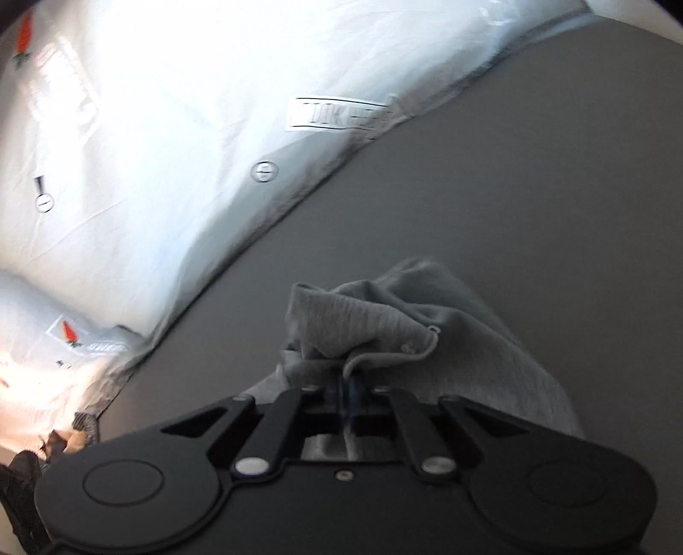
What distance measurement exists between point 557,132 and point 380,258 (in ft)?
0.687

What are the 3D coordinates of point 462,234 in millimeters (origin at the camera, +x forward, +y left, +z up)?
(243, -90, 51)

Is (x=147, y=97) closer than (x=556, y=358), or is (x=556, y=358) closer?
(x=556, y=358)

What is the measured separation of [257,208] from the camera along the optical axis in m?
0.397

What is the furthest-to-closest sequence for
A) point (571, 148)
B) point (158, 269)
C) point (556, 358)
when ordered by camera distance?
1. point (158, 269)
2. point (571, 148)
3. point (556, 358)

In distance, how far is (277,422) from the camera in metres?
0.075

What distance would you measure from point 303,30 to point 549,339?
340 mm

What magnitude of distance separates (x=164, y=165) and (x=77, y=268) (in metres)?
0.217

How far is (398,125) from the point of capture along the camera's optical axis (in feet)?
1.142

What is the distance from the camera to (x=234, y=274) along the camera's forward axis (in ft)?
1.439

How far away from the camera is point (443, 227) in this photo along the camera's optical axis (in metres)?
0.257

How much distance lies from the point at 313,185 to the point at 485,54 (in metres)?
0.266

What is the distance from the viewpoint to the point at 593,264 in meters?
0.166

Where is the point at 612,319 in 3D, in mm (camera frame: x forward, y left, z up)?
(148, -162, -14)

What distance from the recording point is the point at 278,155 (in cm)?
35.7

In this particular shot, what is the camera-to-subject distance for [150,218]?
0.351 metres

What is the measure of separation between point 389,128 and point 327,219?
13.4 centimetres

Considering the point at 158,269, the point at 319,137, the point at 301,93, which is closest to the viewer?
the point at 301,93

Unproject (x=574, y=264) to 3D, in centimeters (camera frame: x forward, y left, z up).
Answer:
(17.5, -15.0, 2.2)

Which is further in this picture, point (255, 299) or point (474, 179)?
point (255, 299)

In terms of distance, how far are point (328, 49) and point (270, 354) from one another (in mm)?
327

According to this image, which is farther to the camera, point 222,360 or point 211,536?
point 222,360

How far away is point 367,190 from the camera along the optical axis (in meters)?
0.336
